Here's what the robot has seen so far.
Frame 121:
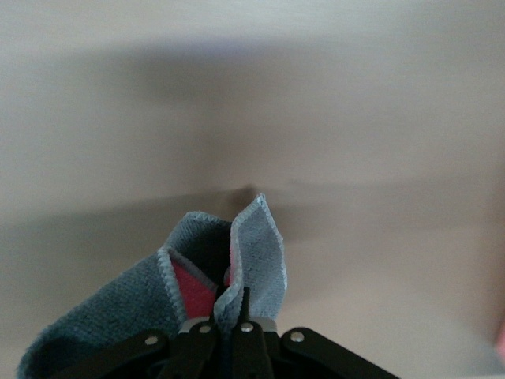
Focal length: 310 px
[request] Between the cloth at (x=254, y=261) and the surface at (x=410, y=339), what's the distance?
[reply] roughly 7.7 inches
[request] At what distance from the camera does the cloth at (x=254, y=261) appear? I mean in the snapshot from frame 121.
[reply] roughly 6.4 inches
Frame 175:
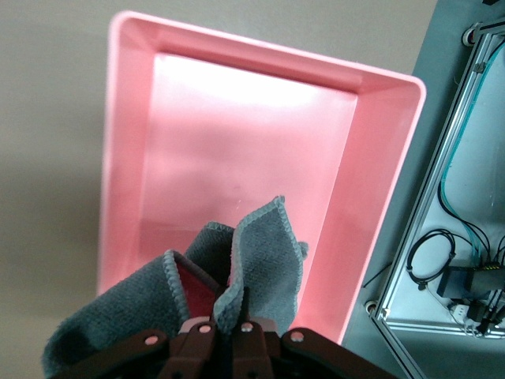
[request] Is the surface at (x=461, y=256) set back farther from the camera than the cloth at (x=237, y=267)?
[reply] yes
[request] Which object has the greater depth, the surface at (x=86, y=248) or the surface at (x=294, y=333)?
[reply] the surface at (x=86, y=248)
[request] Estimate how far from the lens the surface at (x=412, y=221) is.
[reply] roughly 45.9 inches
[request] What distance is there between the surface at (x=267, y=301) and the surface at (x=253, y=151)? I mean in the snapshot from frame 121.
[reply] roughly 3.4 inches
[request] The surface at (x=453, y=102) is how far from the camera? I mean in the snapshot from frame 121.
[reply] roughly 6.8 inches
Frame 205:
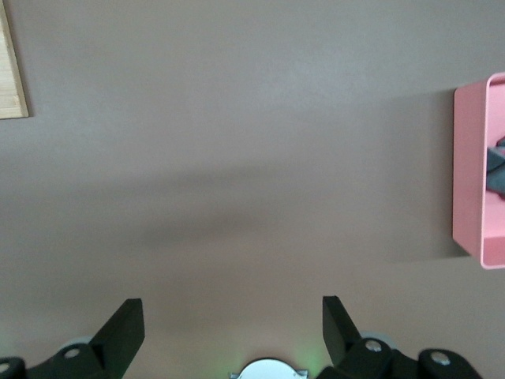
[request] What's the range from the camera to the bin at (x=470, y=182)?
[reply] roughly 20.8 inches
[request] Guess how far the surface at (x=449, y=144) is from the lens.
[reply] roughly 22.5 inches
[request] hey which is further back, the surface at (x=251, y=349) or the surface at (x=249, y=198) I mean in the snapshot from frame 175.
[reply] the surface at (x=249, y=198)
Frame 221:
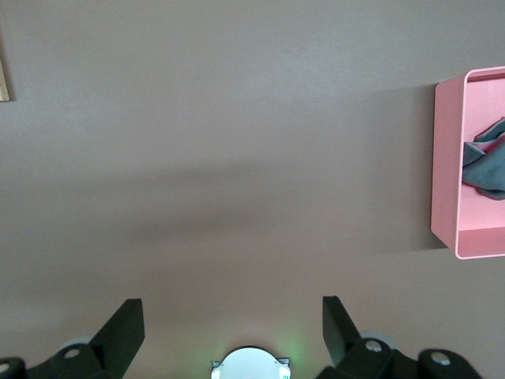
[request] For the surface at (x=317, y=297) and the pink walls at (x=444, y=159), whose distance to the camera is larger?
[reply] the surface at (x=317, y=297)
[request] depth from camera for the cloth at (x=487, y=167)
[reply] roughly 21.6 inches
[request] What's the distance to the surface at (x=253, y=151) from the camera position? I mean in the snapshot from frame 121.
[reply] roughly 7.3 inches
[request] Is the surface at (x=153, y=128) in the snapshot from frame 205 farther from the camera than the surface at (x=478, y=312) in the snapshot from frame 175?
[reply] no
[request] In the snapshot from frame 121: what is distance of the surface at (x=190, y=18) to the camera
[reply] roughly 6.0 inches
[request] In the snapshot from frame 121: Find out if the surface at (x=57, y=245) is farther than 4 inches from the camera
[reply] yes
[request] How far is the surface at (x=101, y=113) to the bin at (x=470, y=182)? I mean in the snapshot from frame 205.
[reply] roughly 27.2 inches
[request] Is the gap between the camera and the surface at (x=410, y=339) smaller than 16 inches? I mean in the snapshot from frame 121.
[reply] yes
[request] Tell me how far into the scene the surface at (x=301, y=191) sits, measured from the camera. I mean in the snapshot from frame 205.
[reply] roughly 23.9 inches
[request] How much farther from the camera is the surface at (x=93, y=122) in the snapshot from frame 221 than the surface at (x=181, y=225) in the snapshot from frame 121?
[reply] 16.4 inches
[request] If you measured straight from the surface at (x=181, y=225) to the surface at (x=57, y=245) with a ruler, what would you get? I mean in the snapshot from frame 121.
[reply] roughly 4.1 inches
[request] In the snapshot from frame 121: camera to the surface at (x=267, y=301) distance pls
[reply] roughly 6.6 inches
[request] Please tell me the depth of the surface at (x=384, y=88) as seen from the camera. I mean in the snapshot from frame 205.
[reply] roughly 21.9 inches
